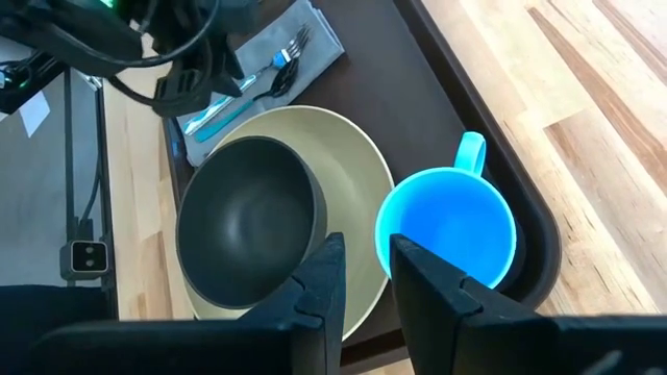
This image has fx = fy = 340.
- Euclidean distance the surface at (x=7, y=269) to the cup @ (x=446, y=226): 2989 mm
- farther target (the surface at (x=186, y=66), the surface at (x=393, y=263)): the surface at (x=186, y=66)
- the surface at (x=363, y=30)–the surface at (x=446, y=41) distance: 104 mm
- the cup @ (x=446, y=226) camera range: 265 mm
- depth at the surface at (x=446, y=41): 329 mm
